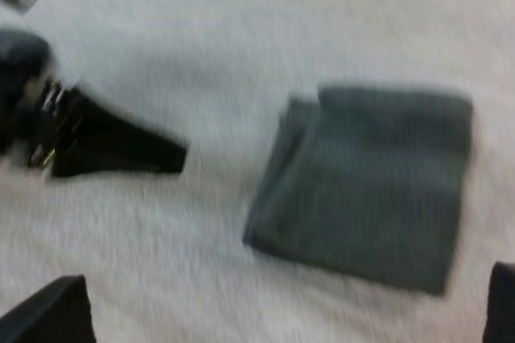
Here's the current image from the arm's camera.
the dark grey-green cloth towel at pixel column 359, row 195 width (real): 0.15 meters
